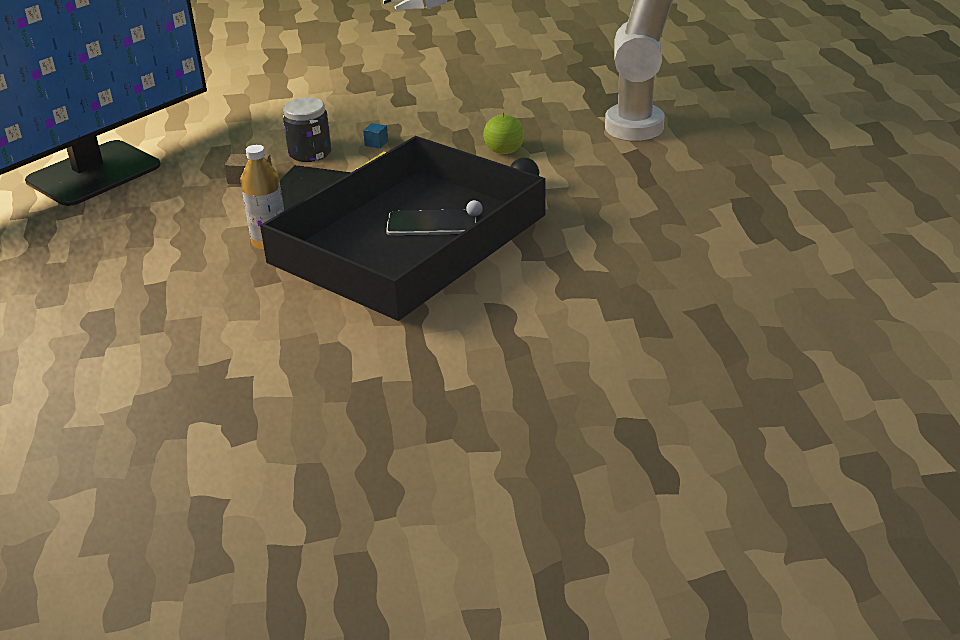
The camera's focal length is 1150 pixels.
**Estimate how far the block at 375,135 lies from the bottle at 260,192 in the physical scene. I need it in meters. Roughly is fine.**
Estimated: 0.4 metres.

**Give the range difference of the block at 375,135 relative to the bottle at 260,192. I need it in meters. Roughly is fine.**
0.4 metres farther.

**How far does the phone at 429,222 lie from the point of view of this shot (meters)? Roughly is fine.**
2.0 metres.

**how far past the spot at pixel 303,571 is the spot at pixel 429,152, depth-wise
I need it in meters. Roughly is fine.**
Approximately 0.8 metres.

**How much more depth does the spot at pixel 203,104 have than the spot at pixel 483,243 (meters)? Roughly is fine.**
0.6 metres behind.

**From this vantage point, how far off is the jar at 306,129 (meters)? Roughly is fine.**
That's 2.2 metres.

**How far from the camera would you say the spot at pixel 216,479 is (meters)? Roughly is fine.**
Roughly 1.5 metres from the viewpoint.

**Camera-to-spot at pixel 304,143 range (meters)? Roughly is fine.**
Depth: 2.2 metres.

